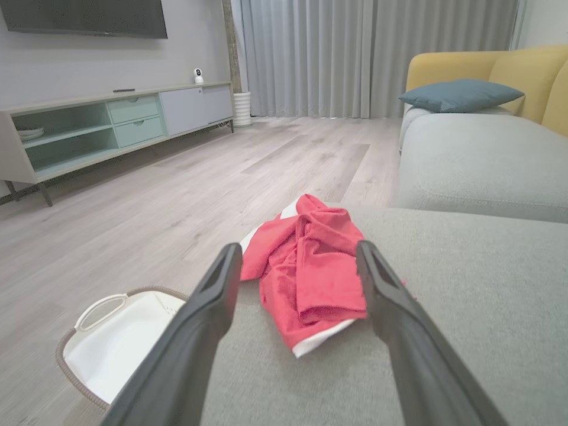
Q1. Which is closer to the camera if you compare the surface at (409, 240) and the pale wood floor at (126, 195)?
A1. the surface at (409, 240)

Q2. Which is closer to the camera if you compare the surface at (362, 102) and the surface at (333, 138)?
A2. the surface at (333, 138)

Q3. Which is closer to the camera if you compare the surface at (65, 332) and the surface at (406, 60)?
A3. the surface at (65, 332)

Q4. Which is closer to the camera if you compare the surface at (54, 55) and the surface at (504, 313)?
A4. the surface at (504, 313)

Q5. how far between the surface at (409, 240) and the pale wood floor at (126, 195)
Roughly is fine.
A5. about 1.7 m

